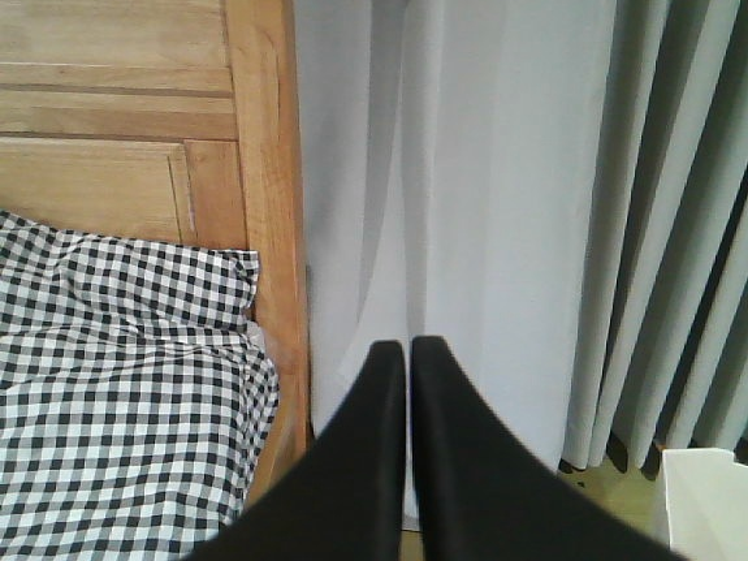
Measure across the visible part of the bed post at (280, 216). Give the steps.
Physical size ≈ 7.2 cm
Edges: (247, 218), (303, 216)
Size in pixels = √((303 - 247)² + (218 - 216)²) = 56 px
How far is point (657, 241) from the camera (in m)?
1.02
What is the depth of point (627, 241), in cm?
104.3
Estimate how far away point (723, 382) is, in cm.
119.9
